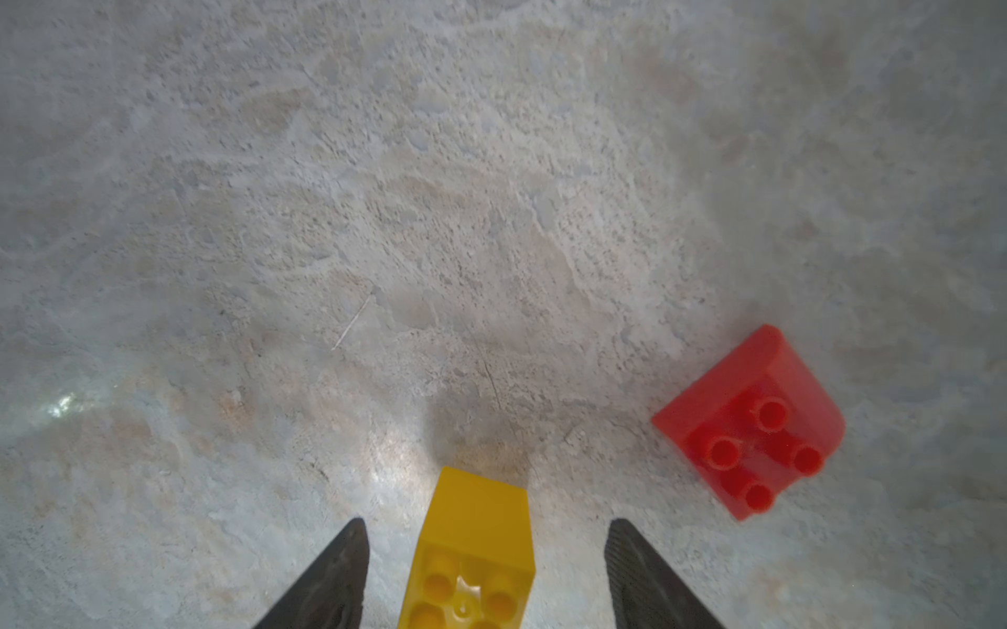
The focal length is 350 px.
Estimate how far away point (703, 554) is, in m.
0.128
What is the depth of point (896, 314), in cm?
11.4
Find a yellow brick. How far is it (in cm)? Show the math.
Pixel: (473, 562)
Endpoints: (416, 546), (534, 574)
Apparent span = √((534 - 416)² + (574 - 546)²) = 121 px
Actual span ≈ 3.2 cm
Distance = focal length · actual span / apparent span = 350 · 3.2 / 121 = 9.3 cm
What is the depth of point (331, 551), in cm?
8.1
